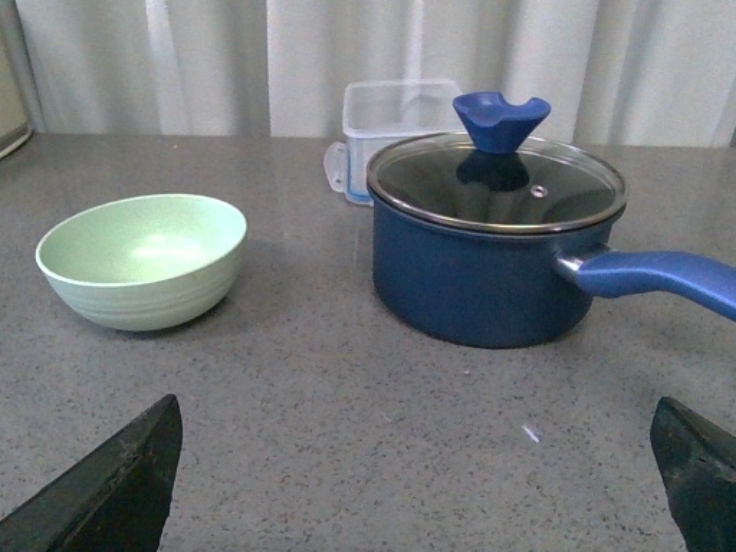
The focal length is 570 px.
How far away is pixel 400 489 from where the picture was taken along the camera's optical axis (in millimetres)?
270

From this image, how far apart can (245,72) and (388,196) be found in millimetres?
474

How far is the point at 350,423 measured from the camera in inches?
12.10

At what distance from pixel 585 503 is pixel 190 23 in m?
0.67

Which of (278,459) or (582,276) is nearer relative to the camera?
(278,459)

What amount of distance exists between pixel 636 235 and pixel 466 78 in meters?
0.31

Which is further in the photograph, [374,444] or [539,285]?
[539,285]

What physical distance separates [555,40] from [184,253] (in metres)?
0.51

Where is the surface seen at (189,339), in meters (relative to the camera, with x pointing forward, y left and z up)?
(0.372, 0.117, -0.042)

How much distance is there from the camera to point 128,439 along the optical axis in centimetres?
8.4

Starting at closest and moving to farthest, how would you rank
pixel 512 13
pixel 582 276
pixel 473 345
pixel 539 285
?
1. pixel 582 276
2. pixel 539 285
3. pixel 473 345
4. pixel 512 13

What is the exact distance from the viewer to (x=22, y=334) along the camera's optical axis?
37.6 centimetres

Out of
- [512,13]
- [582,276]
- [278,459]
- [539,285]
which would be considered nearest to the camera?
[278,459]

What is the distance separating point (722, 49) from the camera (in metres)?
0.68

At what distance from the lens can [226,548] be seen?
0.797 ft

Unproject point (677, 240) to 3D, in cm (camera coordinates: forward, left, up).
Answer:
(50.9, -27.5, 3.1)

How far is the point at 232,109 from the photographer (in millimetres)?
748

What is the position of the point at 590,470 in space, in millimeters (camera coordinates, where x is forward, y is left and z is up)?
(281, -109, -96)

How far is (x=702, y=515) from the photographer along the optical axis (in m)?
0.09

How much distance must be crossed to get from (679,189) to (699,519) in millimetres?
613

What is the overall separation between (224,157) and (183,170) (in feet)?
0.19

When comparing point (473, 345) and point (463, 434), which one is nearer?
point (463, 434)

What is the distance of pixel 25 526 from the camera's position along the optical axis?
6.7cm
